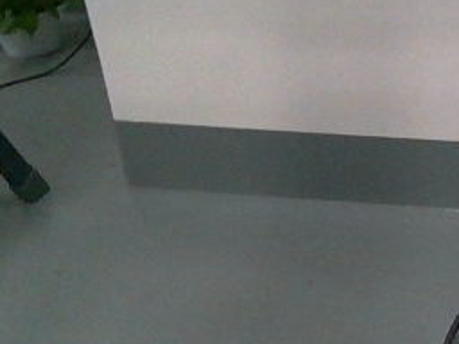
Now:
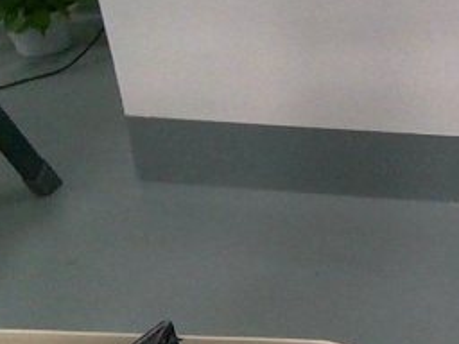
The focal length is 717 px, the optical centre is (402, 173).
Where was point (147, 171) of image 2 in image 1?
[137, 176]
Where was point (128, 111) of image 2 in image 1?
[116, 115]
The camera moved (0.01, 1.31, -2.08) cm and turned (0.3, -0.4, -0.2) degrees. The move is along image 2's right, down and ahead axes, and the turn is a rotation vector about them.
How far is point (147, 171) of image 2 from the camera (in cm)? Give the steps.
Same point in image 1: (137, 176)
Lens distortion: small
Corrected for the turn = (137, 176) rotated by (-0.3, 0.4, 0.2) degrees = (143, 179)
Parallax in y = 179 - 171 = 8 px, too small to triangulate
Estimated depth ≈ 117.1 cm
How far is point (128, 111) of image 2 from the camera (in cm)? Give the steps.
Same point in image 1: (116, 115)
Lens distortion: small
Corrected for the turn = (116, 115) rotated by (-0.3, 0.4, 0.2) degrees = (122, 118)
Parallax in y = 118 - 111 = 7 px, too small to triangulate
Estimated depth ≈ 112.7 cm
